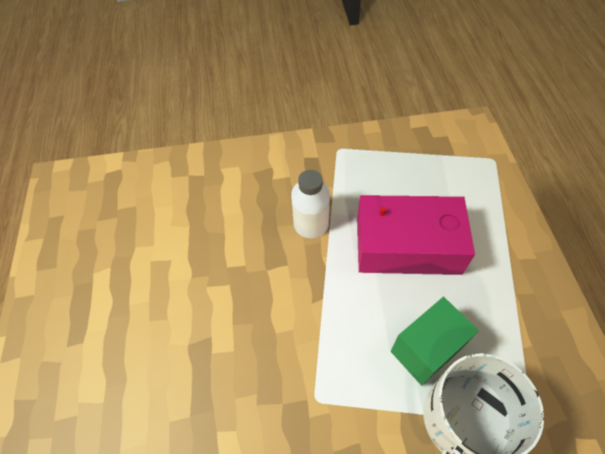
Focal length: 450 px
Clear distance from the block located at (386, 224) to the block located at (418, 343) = 57 mm
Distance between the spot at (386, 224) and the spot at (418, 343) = 154 mm
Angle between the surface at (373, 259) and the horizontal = 90 degrees
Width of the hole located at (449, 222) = 26 mm
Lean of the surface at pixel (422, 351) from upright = 89 degrees
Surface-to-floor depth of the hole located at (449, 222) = 4 mm
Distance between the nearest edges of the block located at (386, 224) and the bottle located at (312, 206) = 40 mm
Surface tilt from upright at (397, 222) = 90 degrees
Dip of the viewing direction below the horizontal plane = 58 degrees
